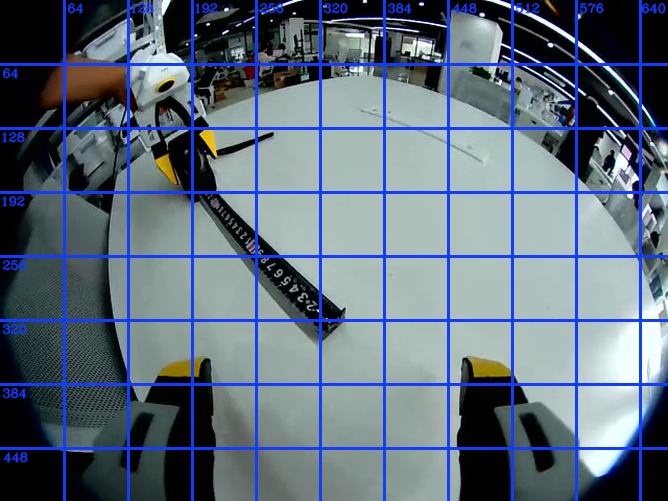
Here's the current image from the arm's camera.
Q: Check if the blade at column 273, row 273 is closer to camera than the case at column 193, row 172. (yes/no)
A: yes
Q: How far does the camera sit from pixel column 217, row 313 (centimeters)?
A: 16.1
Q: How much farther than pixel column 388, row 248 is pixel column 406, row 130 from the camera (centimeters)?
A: 16.2
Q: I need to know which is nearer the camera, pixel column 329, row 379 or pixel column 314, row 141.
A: pixel column 329, row 379
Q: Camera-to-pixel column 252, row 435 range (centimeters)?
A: 10.8
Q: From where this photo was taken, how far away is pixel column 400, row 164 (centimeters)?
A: 28.3
